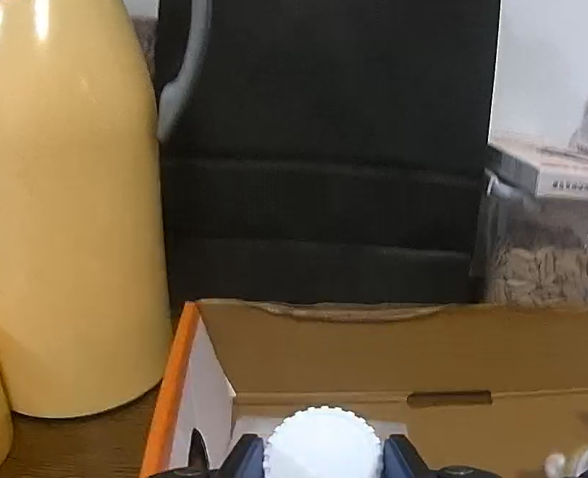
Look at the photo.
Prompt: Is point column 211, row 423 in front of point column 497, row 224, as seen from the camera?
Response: yes

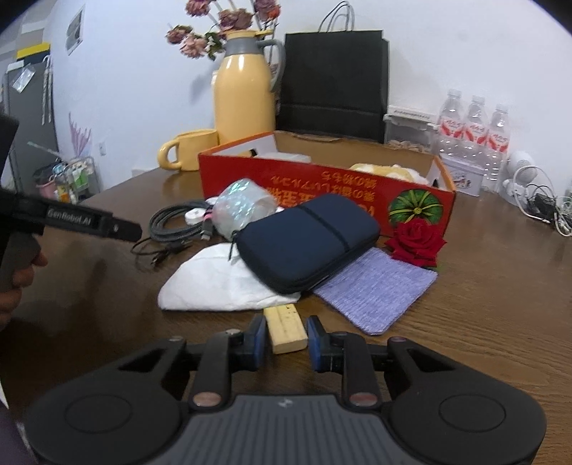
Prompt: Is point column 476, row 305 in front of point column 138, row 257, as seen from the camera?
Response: yes

